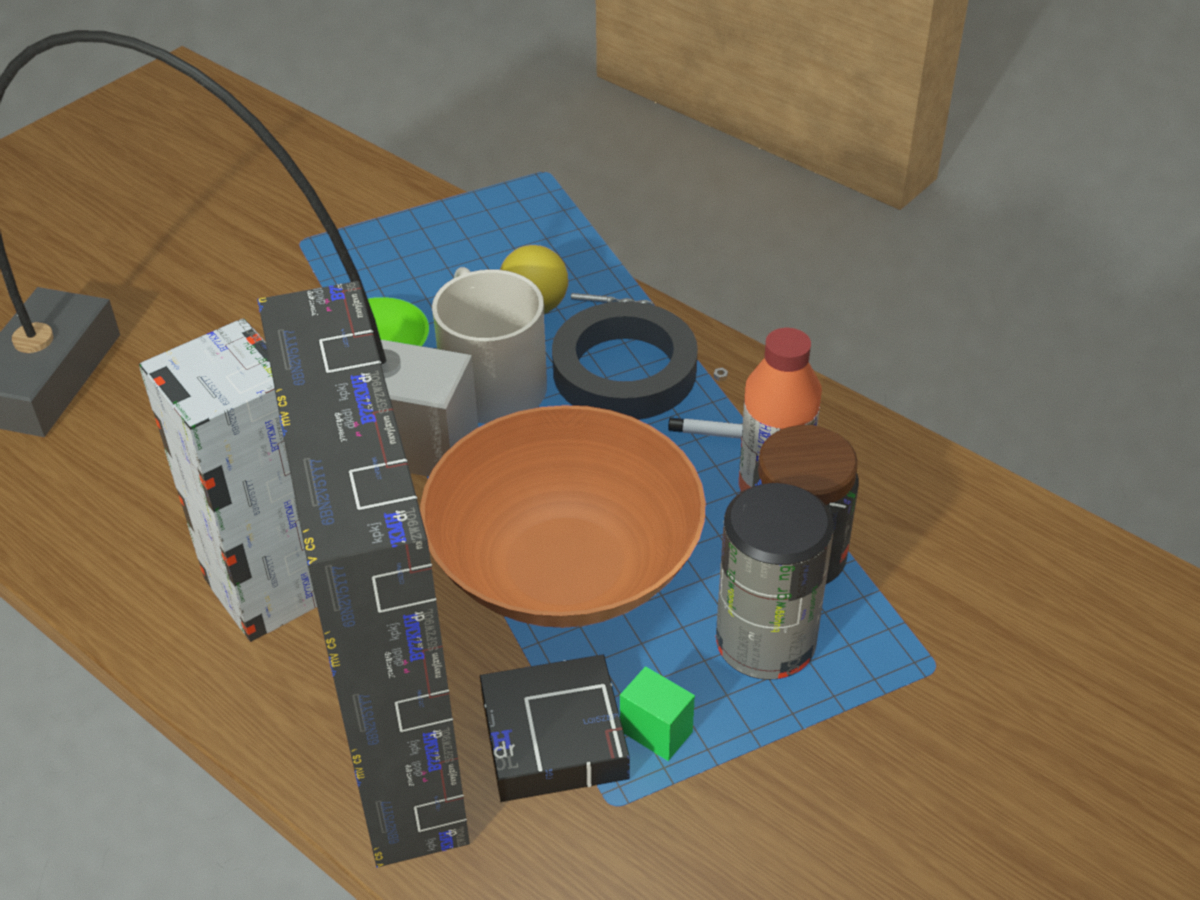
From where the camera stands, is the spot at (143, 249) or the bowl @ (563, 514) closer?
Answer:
bowl @ (563, 514)
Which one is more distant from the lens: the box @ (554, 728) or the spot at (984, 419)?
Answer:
spot at (984, 419)
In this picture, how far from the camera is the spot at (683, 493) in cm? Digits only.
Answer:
103.3
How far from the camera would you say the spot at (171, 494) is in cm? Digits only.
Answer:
110.1
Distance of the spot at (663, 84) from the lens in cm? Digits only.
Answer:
275.2
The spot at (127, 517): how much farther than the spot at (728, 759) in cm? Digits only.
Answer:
15.0
